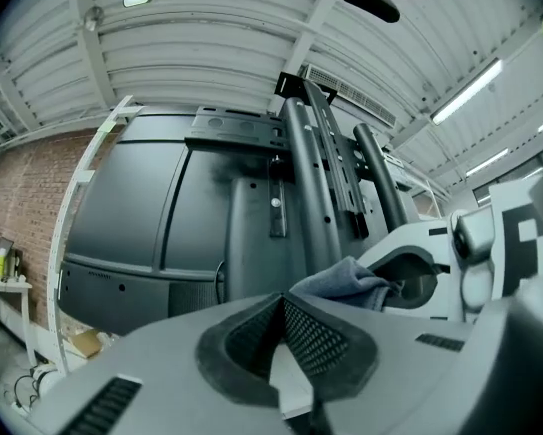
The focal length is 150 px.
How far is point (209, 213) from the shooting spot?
0.928 ft

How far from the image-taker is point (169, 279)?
0.21 meters

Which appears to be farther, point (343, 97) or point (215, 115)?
point (343, 97)

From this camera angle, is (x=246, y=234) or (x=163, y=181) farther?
(x=163, y=181)

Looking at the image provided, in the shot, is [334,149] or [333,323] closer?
[333,323]

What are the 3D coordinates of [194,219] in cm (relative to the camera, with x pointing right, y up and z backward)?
(-14.7, -0.4, -27.2)

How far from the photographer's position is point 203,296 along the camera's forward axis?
0.697ft

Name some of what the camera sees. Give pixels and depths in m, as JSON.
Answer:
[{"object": "cloth", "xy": [343, 281], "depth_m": 0.092}]

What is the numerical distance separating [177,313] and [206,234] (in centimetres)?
14.1

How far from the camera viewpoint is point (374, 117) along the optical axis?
1.30 m

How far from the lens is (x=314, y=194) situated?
204mm

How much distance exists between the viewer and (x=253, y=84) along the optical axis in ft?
4.30

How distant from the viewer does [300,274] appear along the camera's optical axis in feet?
0.80

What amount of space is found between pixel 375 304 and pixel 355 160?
358 millimetres

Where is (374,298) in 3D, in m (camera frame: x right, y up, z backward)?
(0.080, -0.064, -0.095)

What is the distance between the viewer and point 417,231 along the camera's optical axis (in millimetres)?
95

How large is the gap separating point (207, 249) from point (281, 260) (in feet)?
0.43

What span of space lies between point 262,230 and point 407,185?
19.80 inches
